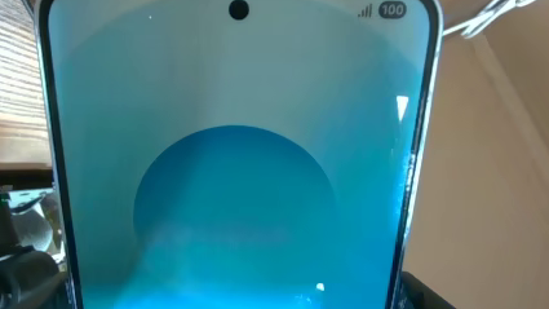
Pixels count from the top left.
[request] wrist cam: the phone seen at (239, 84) above or below the jaws' center line, how far
(in centimeters) Leave out the unit. Count up as positive.
[reply] 4.9
[request] Sideways distance, fingertips to the phone? (in centimeters) Leave out the unit. Use signs: + is right.
[reply] 0.1
